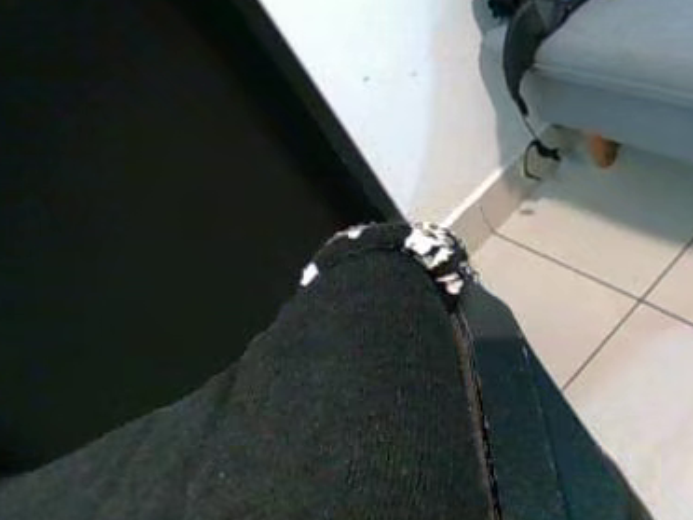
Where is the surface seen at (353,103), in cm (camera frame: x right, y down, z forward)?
(1.1, -25.0, 118.8)

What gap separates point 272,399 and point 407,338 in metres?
0.02

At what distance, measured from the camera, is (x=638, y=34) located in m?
1.00

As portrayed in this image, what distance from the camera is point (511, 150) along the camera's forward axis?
1373 millimetres

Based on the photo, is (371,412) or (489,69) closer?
(371,412)

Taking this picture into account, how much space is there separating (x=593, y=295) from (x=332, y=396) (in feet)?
3.86

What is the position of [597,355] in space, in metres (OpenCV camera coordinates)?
(0.370, 0.139, 1.122)

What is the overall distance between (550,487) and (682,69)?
980mm

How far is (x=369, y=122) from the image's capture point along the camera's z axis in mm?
1214

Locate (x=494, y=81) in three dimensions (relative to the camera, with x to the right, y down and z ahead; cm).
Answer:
(26.0, -31.4, 129.9)

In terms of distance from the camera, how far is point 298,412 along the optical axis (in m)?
0.09

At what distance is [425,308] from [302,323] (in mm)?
17

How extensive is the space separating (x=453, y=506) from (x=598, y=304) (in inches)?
46.09

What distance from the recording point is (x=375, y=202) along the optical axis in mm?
1248

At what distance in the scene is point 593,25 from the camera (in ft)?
3.50

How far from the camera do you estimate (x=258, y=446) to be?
0.280 ft

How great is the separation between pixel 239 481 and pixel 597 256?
1.23 meters

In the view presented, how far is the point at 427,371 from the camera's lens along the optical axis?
0.282ft

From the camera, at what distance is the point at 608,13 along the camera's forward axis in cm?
106.6
